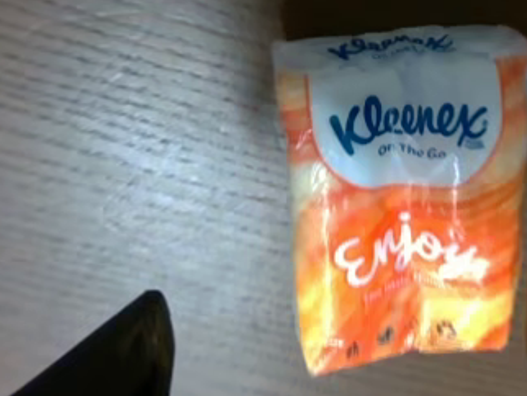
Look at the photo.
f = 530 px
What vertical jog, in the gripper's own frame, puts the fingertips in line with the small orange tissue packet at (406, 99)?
3.7 centimetres up.
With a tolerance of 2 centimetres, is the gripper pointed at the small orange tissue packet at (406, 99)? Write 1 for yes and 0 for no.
0
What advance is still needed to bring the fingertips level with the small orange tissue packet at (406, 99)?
Roughly 1.7 centimetres.
